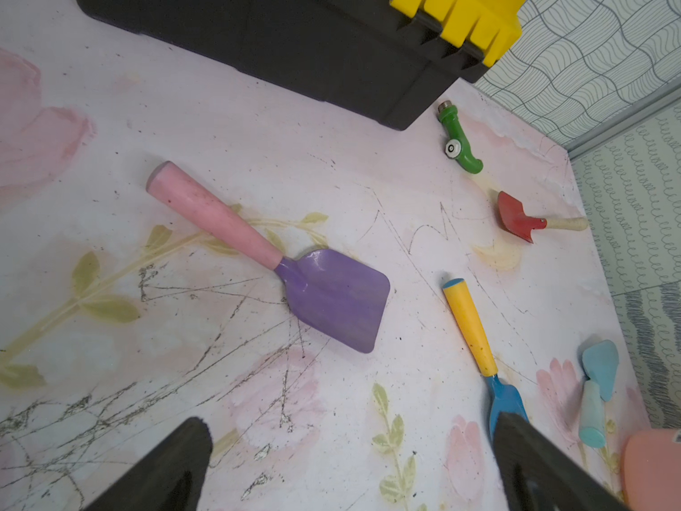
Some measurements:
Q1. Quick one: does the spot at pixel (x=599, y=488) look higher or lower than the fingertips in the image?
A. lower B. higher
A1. A

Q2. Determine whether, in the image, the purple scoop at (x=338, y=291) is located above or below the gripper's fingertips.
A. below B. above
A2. B

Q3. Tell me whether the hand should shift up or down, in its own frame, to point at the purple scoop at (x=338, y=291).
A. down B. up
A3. A

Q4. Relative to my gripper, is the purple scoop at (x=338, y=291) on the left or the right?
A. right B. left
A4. B

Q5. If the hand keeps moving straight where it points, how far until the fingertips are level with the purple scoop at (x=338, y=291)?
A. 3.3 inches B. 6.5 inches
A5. B

